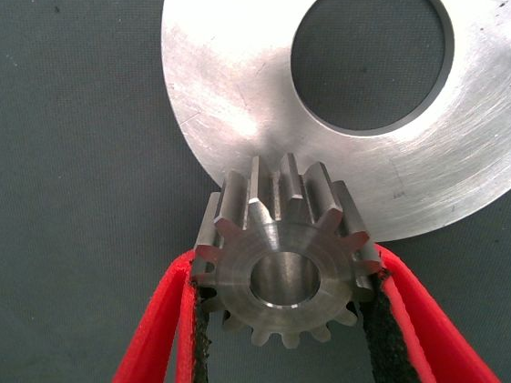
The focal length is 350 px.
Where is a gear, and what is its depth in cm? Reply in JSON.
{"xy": [286, 253], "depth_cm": 8.1}
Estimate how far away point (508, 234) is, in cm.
13.6
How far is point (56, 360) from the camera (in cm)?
18.8
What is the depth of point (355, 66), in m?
0.120
